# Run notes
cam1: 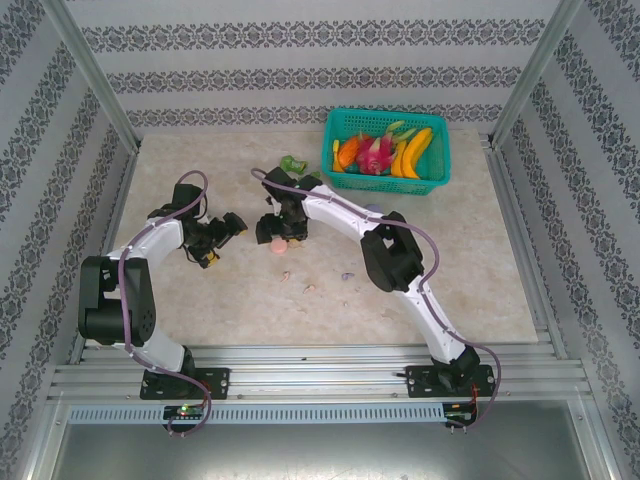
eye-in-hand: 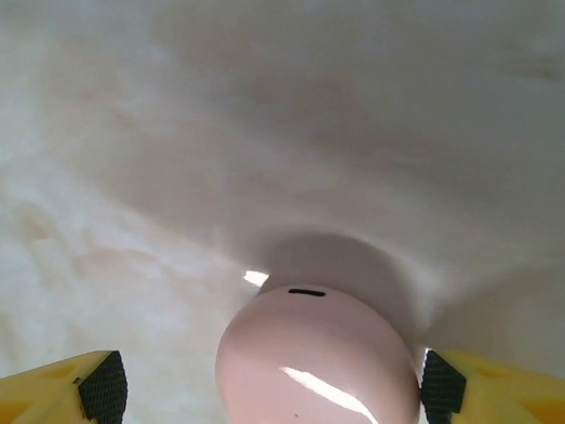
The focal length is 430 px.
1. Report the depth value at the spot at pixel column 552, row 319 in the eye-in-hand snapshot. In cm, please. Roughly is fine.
9 cm
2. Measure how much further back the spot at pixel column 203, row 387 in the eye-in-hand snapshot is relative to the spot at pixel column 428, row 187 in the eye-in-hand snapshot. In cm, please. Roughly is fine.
4 cm
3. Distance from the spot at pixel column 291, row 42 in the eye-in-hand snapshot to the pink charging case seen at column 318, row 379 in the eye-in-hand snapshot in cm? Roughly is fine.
7 cm
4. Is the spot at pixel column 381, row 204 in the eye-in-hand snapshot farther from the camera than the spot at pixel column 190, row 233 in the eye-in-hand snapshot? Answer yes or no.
no
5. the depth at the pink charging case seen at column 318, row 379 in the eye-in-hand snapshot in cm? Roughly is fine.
9 cm
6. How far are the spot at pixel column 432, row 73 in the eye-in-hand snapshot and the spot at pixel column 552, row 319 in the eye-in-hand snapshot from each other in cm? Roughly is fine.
6 cm
